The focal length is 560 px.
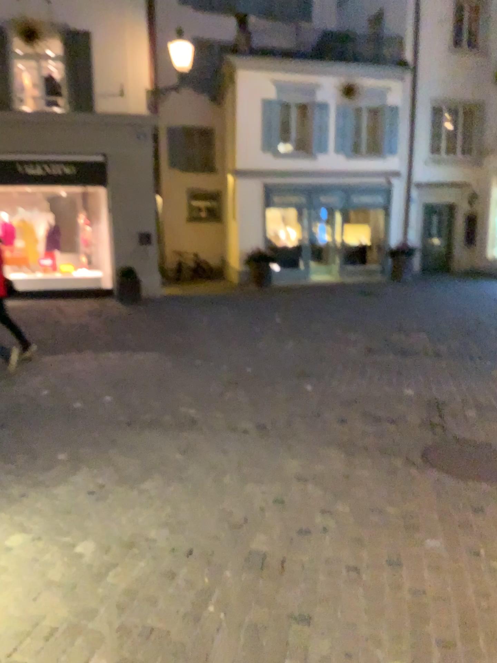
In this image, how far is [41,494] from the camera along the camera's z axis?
3646mm

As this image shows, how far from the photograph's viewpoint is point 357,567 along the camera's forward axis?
9.15 feet

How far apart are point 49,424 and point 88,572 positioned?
7.89 ft

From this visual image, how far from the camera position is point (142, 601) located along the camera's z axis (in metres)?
2.53

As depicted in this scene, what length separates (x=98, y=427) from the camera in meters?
4.86

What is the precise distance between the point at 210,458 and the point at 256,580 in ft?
5.03

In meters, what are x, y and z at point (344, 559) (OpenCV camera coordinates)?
(0.50, 1.20, 2.85)

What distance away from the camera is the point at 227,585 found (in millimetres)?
2633

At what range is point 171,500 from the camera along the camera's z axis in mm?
3500

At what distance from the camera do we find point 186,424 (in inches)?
193

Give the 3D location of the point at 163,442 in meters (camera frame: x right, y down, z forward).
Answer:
(-0.68, 0.95, 4.48)

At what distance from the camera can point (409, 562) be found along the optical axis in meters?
2.86

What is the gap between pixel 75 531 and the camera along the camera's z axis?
318 centimetres

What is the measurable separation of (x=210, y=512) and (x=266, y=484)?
0.53 meters

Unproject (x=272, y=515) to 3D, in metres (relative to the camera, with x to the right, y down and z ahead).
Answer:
(0.14, 1.13, 3.29)
